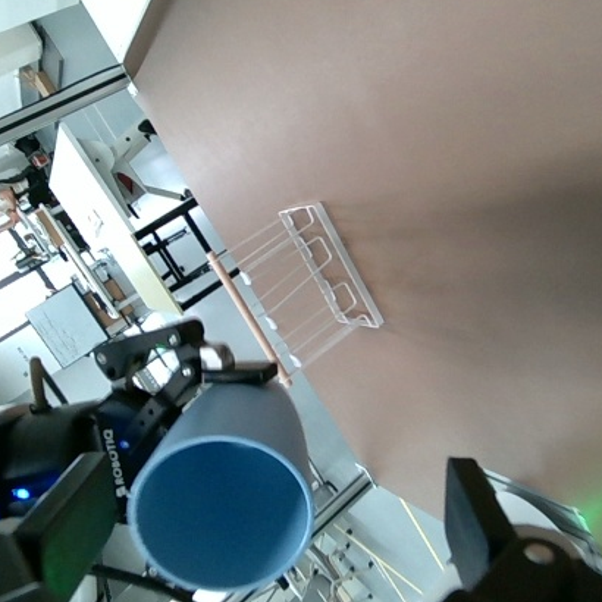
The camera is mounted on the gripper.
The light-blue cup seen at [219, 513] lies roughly 18.9 centimeters from the fingertips.
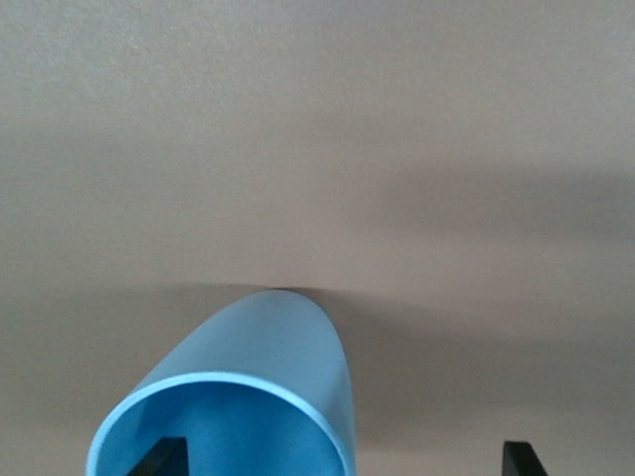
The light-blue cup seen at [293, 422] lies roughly 8.1 centimeters from the fingertips.
